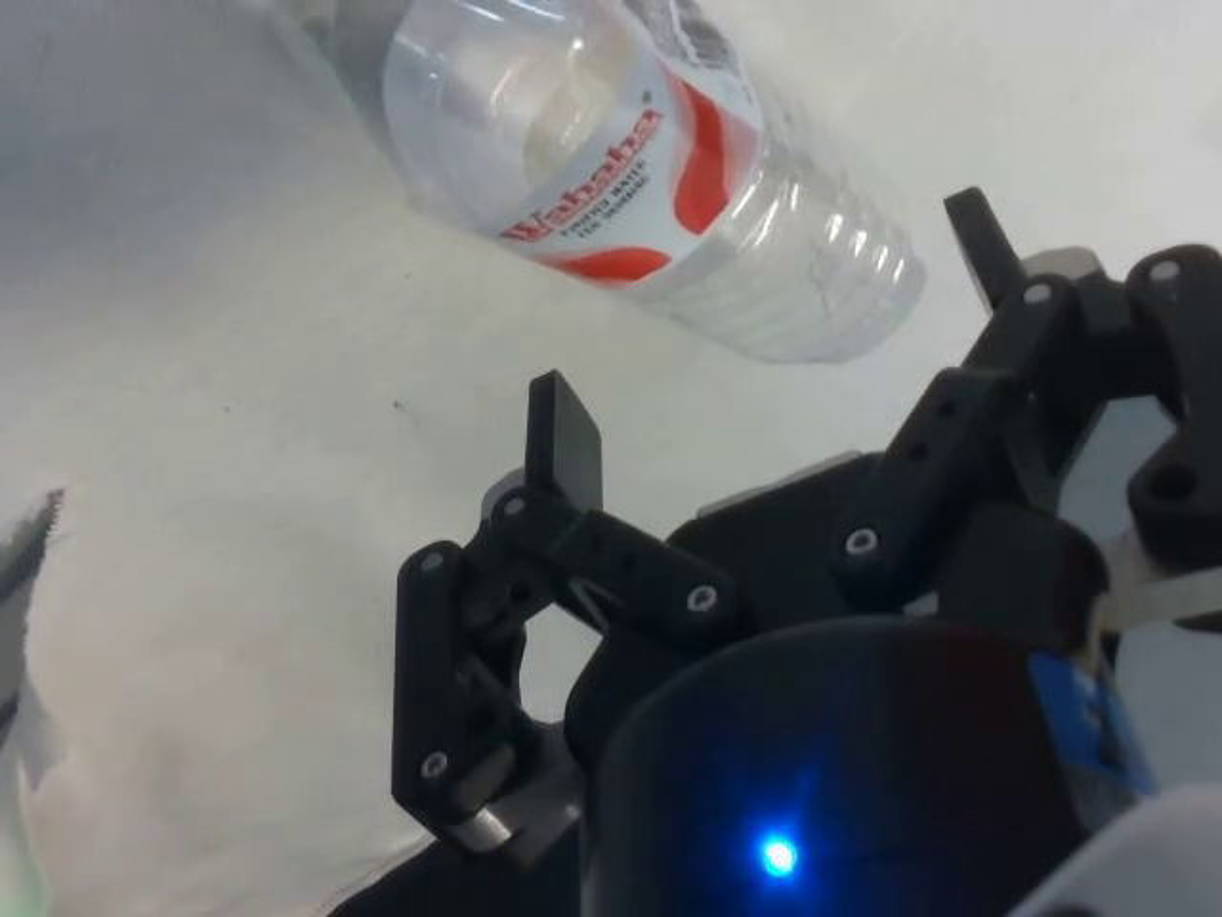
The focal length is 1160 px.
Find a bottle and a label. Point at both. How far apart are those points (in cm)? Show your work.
Bottle: pixel (600, 138), depth ≈ 22.2 cm
Label: pixel (646, 186), depth ≈ 23.8 cm
Offset across the image ≈ 1.0 cm
Depth offset = 23.8 − 22.2 = 1.6 cm
Straight-line distance = √(offset across the image² + depth offset²) = √(1.0² + 1.6²) = 1.9 cm
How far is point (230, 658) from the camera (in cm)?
46.0
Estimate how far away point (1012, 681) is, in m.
0.110
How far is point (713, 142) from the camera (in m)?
0.240
